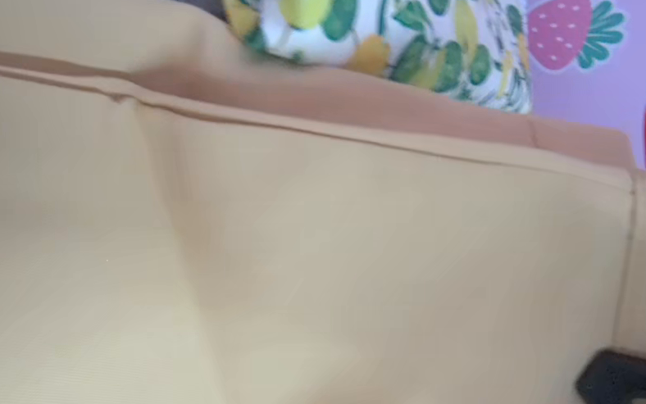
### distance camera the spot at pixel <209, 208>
18.8 cm

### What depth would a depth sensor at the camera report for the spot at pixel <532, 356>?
18.5 cm

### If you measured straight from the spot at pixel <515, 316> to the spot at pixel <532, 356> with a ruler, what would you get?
1.4 cm

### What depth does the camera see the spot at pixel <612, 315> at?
17.9 cm

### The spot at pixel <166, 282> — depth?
18.6 cm

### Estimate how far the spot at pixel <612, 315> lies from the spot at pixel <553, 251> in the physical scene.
2.7 cm

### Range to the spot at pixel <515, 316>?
18.5 cm

